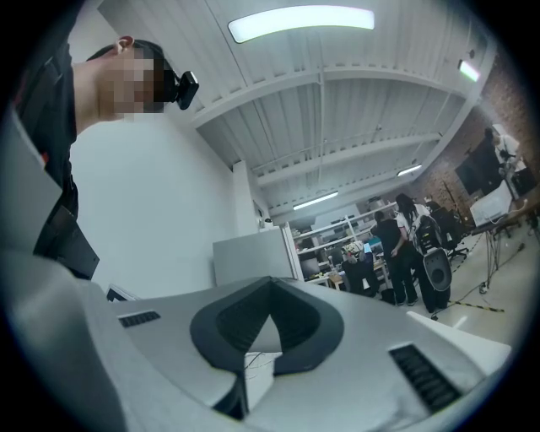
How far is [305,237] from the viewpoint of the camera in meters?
3.587

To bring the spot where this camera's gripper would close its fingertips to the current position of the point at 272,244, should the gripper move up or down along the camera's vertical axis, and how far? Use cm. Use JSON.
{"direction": "down", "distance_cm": 14.4}

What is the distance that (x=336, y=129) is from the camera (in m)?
1.707

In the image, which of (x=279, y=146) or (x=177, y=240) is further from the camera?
(x=279, y=146)

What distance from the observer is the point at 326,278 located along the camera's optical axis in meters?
2.296

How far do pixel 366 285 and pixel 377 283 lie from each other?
0.199 meters

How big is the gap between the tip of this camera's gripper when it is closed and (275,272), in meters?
0.688

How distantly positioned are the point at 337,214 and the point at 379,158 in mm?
2078

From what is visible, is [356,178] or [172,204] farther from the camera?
[356,178]

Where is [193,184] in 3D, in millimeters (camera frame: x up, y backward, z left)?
(247, -983, 659)

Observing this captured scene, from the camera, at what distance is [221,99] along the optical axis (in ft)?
3.459

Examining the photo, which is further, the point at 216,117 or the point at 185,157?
the point at 216,117

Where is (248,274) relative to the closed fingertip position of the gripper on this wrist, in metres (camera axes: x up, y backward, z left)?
(-0.327, -0.629, 0.129)

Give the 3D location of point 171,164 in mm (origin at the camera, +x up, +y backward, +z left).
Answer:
(362, -783, 742)

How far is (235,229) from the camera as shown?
146.4 centimetres

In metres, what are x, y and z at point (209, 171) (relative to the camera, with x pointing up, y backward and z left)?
(0.457, -1.293, 0.671)

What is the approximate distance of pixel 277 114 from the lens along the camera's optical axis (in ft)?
4.543

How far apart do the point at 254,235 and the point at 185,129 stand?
126.3 centimetres

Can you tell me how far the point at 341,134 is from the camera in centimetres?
180.3

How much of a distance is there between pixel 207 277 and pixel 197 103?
1.732 m

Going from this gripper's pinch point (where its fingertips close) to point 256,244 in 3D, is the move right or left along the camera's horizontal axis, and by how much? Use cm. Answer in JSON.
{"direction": "left", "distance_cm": 8.6}

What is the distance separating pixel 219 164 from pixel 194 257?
125.4 centimetres

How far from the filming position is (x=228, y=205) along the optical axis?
4.830 feet

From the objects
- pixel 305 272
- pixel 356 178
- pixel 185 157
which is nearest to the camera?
pixel 185 157

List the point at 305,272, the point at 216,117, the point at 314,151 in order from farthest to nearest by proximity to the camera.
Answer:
the point at 305,272
the point at 314,151
the point at 216,117

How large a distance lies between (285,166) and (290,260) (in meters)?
1.984

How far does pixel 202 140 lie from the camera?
4.198 ft
